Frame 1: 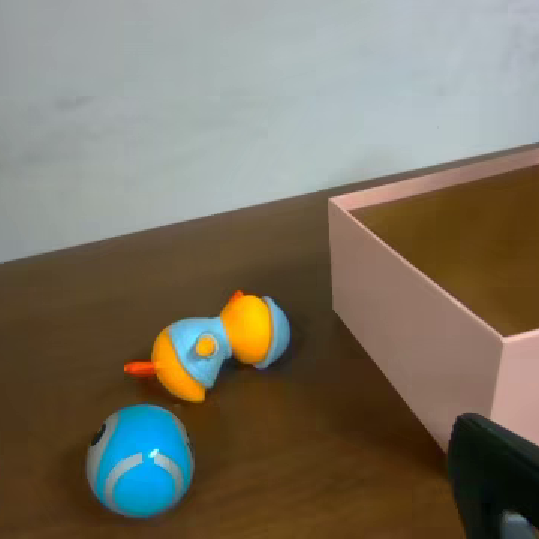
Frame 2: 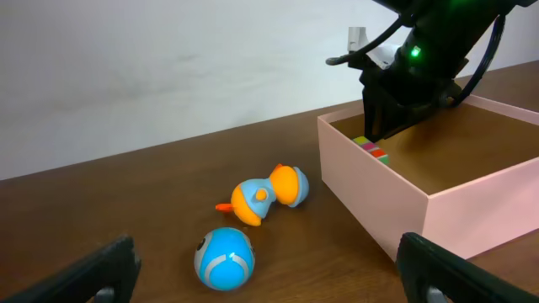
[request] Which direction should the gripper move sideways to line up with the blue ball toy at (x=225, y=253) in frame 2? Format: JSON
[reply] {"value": "left"}
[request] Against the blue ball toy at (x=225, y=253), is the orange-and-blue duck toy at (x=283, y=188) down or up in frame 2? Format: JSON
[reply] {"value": "up"}
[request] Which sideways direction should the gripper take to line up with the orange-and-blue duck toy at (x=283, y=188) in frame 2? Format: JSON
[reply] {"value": "right"}
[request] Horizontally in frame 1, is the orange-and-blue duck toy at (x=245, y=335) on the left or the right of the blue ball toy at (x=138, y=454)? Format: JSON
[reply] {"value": "right"}
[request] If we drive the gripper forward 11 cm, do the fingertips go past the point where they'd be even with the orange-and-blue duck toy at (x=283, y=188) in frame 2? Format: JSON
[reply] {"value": false}
